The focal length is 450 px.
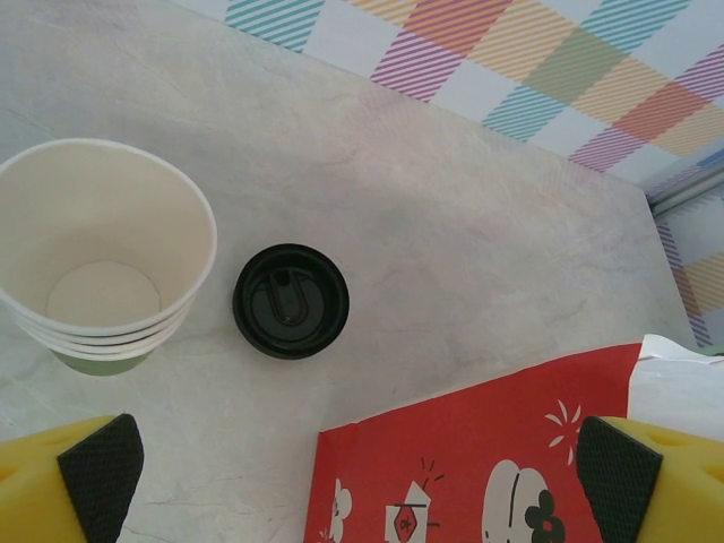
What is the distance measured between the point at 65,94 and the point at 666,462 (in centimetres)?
44.5

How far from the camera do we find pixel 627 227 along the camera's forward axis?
0.70m

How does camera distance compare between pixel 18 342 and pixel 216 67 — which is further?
pixel 216 67

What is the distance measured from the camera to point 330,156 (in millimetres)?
467

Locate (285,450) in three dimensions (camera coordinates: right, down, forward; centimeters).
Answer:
(-5.2, 13.3, 33.1)

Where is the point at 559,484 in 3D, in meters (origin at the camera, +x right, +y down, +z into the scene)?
(0.072, 0.075, 0.156)

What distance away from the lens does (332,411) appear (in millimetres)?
359

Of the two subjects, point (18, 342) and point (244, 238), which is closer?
point (18, 342)

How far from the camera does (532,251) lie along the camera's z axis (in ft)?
1.84

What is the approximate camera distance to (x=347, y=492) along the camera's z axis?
27.6 cm

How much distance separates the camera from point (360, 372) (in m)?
0.39

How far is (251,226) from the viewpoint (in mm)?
391

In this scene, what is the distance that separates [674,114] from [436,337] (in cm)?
49.9

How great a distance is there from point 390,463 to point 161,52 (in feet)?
1.36

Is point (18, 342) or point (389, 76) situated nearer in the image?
point (18, 342)

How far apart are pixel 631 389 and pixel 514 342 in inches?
14.10

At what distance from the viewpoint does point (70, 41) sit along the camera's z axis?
381mm

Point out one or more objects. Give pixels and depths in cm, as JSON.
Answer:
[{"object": "red-printed paper bag", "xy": [453, 464], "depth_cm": 20.5}, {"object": "table", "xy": [475, 226], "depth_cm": 52.9}]
